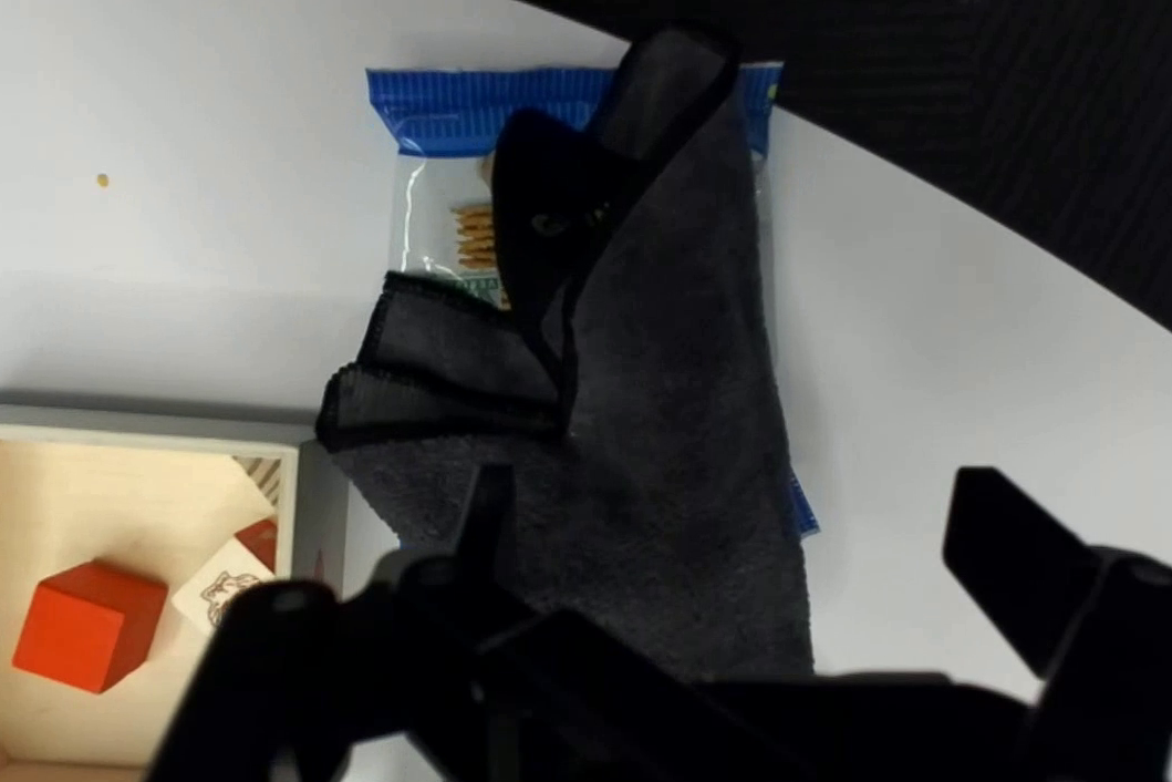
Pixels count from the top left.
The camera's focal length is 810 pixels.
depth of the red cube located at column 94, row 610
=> Roughly 26.3 centimetres
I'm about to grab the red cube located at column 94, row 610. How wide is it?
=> Roughly 4.0 centimetres
